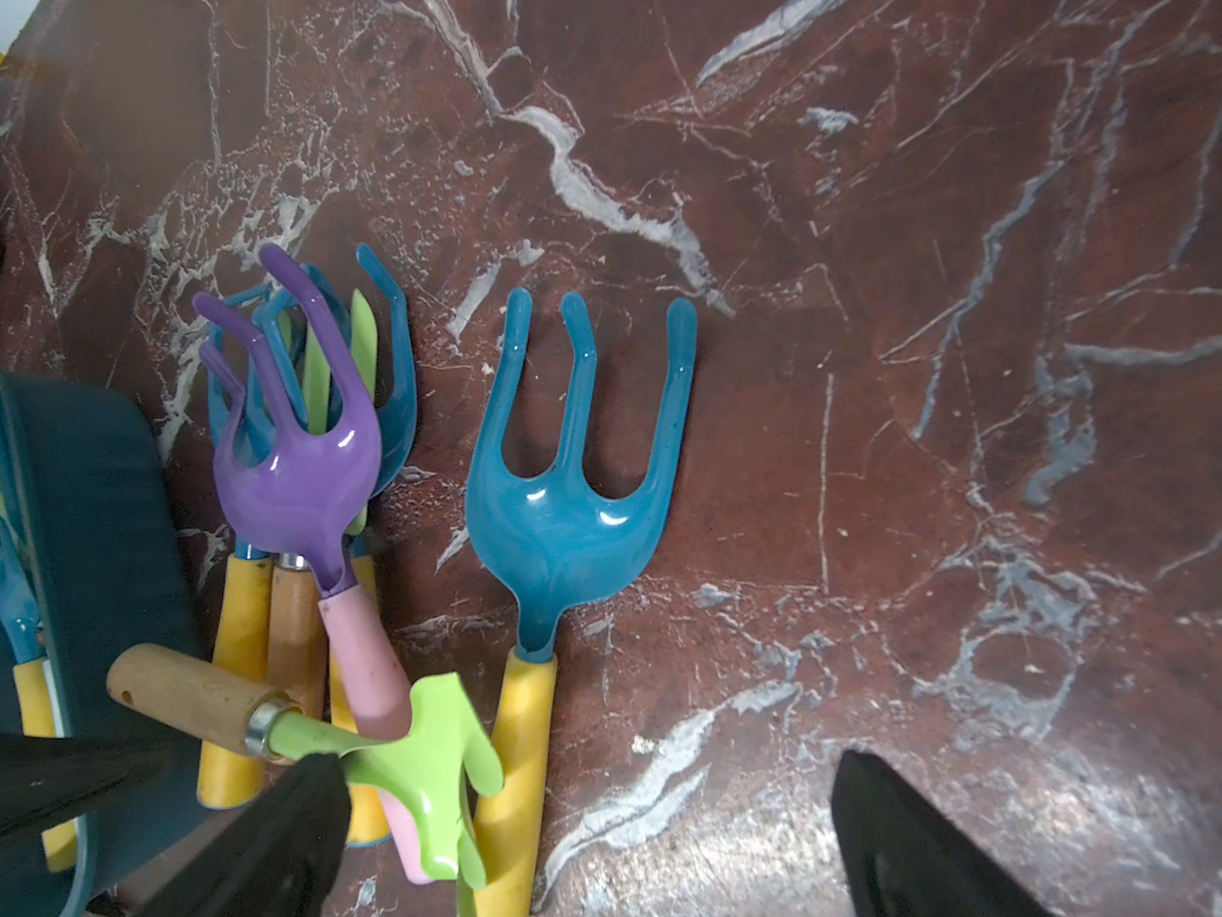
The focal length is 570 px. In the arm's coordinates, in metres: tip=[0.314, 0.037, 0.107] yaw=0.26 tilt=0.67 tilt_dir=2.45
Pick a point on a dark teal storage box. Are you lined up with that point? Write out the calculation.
Dark teal storage box: pixel (110, 580)
Spot straight below the gripper: (715, 645)
Error right in the image ≈ -0.260 m
Error up in the image ≈ 0.009 m
Image right, in the arm's axes = (cos(yaw), sin(yaw)) = (cos(0.26), sin(0.26)) = (0.966, 0.257)
Image up, in the arm's axes = (-sin(yaw), cos(yaw)) = (-0.257, 0.966)
Move = error right × image right + error up × image up = -0.260 × (0.966, 0.257) + 0.009 × (-0.257, 0.966) = (-0.253, -0.058) m
Target = tip + move = (0.314, 0.037) + (-0.253, -0.058) = (0.061, -0.021) m
Length of the move = √((-0.253)² + (-0.058)²) = 0.260 m
Lined up (within 0.02 m)? 0.260 ≥ 0.02, so no
